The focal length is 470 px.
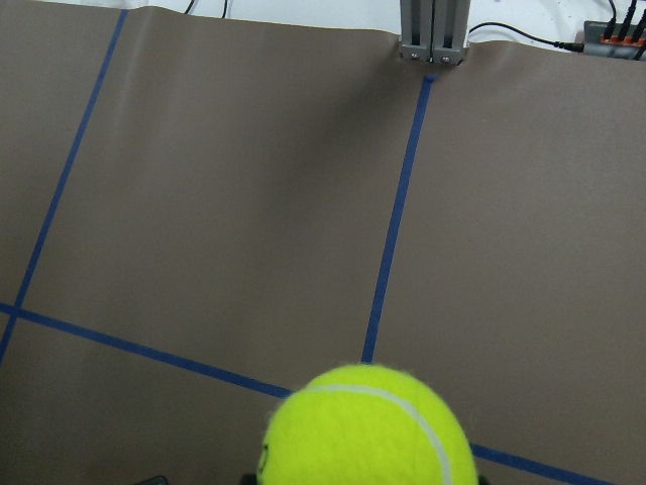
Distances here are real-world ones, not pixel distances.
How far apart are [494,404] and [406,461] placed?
0.323 m

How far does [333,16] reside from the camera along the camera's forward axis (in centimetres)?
62.8

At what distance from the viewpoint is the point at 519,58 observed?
1.581ft

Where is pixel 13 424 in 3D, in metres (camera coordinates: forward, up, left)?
(0.499, -0.198, 0.334)

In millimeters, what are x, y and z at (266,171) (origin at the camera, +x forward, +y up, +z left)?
(508, 76, 61)

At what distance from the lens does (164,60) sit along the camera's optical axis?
22.38 inches

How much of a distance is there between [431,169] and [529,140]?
99 millimetres

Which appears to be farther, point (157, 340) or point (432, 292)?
point (157, 340)

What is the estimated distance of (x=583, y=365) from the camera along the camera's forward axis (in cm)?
40.8

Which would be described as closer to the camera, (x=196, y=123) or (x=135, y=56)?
(x=196, y=123)

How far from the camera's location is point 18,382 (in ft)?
1.671

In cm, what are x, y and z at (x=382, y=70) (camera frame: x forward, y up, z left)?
(50.9, 18.6, -6.4)

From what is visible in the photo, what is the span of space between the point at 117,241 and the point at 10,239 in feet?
0.472

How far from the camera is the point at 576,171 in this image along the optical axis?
0.446 meters

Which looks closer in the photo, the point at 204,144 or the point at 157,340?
the point at 157,340

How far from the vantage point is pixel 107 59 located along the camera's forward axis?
23.06 inches

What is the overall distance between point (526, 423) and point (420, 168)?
10.10 inches

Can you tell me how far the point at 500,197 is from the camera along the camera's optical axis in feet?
1.491

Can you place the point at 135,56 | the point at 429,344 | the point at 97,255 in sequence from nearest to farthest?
the point at 429,344, the point at 97,255, the point at 135,56

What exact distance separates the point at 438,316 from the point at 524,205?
13.6 centimetres

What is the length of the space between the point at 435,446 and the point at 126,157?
514 mm

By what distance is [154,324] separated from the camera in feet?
1.619

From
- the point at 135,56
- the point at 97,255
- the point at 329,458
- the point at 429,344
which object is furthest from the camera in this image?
the point at 135,56
